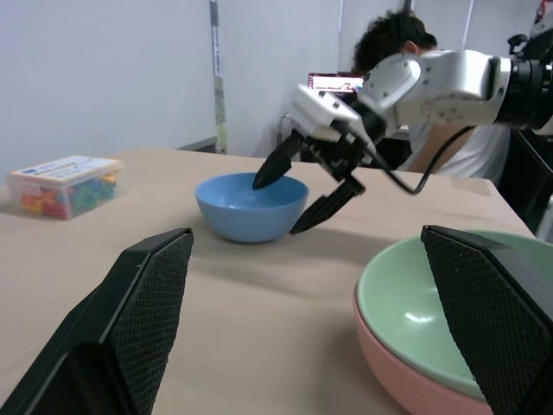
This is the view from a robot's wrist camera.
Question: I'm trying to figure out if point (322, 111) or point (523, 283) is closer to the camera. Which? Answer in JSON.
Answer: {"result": "point (523, 283)"}

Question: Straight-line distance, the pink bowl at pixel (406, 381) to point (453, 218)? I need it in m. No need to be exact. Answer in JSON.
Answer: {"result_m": 0.36}

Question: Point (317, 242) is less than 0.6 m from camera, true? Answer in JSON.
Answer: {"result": true}

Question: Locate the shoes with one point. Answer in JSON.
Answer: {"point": null}

